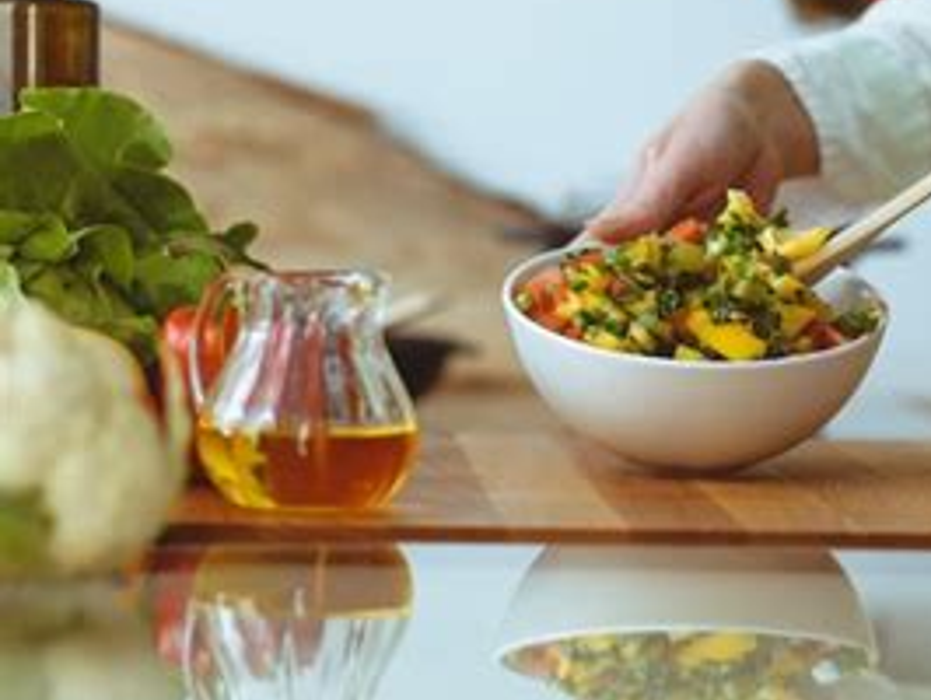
[request] Estimate the real-world distance between the glass oil carafe located at <299, 393> and the white ceramic bowl located at <691, 390>. Use metres.
[reply] ~0.19 m
[request] Find the distance between the white ceramic bowl located at <691, 390> and the camera. Use metres.
[reply] ~1.98 m
[request] depth from camera for the glass oil carafe
Use metres.
[reply] ~1.86 m
[request] Looking at this photo, would you say the surface at <22, 453> is nearer to the camera than the surface at <40, 271>? True or false?
[reply] True
[request] How much distance separates the camera from the surface at <778, 302> in metres?
[reply] ~1.99 m
